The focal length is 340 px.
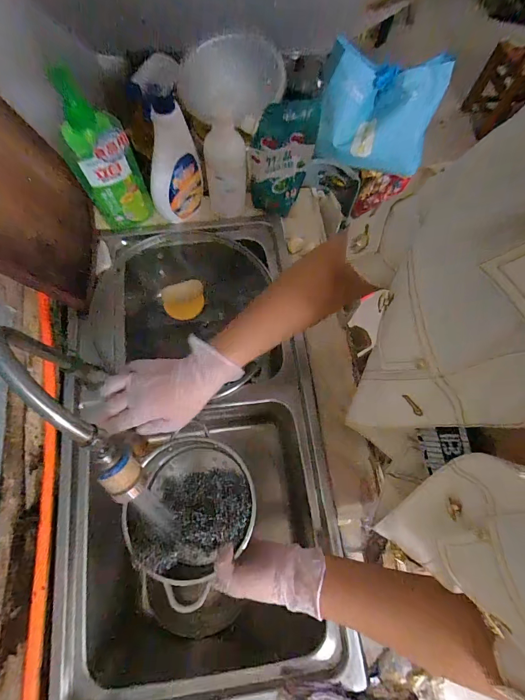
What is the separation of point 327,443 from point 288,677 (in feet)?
0.987

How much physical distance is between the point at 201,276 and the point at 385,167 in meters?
0.677

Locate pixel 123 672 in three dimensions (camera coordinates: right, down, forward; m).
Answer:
(-0.185, 0.429, 0.453)

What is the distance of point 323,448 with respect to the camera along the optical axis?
54.5cm

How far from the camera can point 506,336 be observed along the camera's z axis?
0.734 feet

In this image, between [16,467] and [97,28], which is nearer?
[97,28]

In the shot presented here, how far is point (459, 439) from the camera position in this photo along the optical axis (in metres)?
0.277

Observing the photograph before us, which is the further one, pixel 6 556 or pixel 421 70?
pixel 421 70

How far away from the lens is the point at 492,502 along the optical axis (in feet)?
0.775

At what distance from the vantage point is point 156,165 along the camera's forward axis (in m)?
0.549

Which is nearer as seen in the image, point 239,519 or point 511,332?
point 511,332

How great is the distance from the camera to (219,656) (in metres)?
0.467

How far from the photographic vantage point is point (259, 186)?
0.602m

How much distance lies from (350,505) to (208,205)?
560 millimetres

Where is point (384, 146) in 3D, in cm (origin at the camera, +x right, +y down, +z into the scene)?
(32.5, -54.0, 90.5)

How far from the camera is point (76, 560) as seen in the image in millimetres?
529

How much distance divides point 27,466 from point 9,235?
13.68 inches

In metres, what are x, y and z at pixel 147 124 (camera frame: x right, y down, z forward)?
(-0.161, -0.314, 0.475)

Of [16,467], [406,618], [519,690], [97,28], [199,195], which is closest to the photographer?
[519,690]

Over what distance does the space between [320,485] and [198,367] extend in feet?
0.912

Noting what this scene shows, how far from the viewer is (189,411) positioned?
0.402 meters

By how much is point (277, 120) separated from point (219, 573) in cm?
62.7

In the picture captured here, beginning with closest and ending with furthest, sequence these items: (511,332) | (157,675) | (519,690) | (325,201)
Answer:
(511,332) → (519,690) → (157,675) → (325,201)
